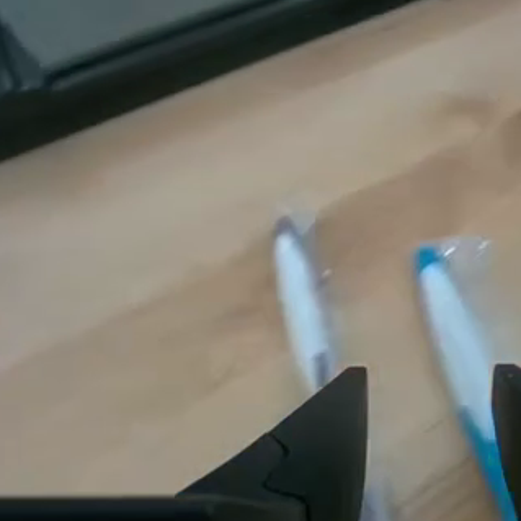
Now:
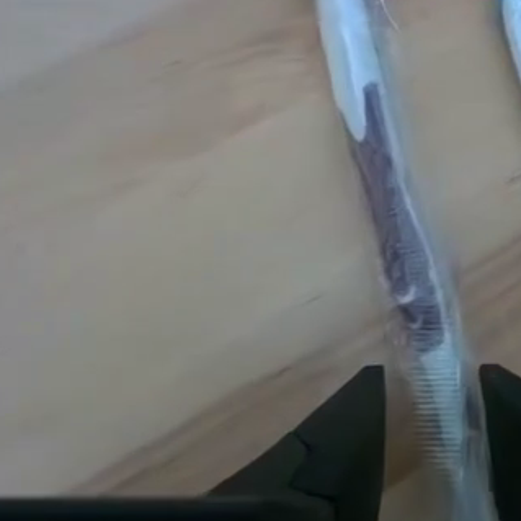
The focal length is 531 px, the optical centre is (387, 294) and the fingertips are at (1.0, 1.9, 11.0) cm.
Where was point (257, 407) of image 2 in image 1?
out of view
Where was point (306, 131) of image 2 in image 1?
[266, 388]
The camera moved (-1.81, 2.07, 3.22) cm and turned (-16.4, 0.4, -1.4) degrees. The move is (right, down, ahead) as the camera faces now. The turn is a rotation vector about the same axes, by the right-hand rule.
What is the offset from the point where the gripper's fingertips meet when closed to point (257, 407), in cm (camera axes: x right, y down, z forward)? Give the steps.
Match in image 1: out of view, so can't triangulate
Depth ≈ 10.8 cm
Right of the camera = (x - centre x) * depth / focal length = (257 - 387) * 10.8 / 531 = -2.6 cm
Down from the camera = (y - centre y) * depth / focal length = (407 - 294) * 10.8 / 531 = 2.3 cm
From the fingertips = (right, down, depth) - fingertips = (-2.6, 2.3, 10.8) - (1.0, 1.9, 11.0) = (-3.6, 0.4, -0.2) cm
Would closing now pinch that exact spot? maybe
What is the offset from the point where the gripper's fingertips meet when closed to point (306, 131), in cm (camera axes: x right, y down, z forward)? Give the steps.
Match in image 1: (266, 388)
Lens distortion: small
Corrected for the turn = (266, 388) rotated by (16.4, -0.4, 1.4) degrees = (263, 232)
Parallax in y = 232 - 131 = 101 px
Pixels from centre = 232 - 294 = -62 px
Depth = (focal length * move down - pixels from centre * move ahead) / parallax = (531 * 2.07 - (-62) * 3.22) / 101 = (1099.17 - (-199.64)) / 101 = 1298.81 / 101 = 12.9 cm
Right of the camera = (x - centre x) * depth / focal length = (306 - 387) * 12.9 / 531 = -2.0 cm
Down from the camera = (y - centre y) * depth / focal length = (131 - 294) * 12.9 / 531 = -4.0 cm
From the fingertips = (right, down, depth) - fingertips = (-2.0, -4.0, 12.9) - (1.0, 1.9, 11.0) = (-3.0, -5.9, 1.9) cm
Would closing now pinch that exact spot? no
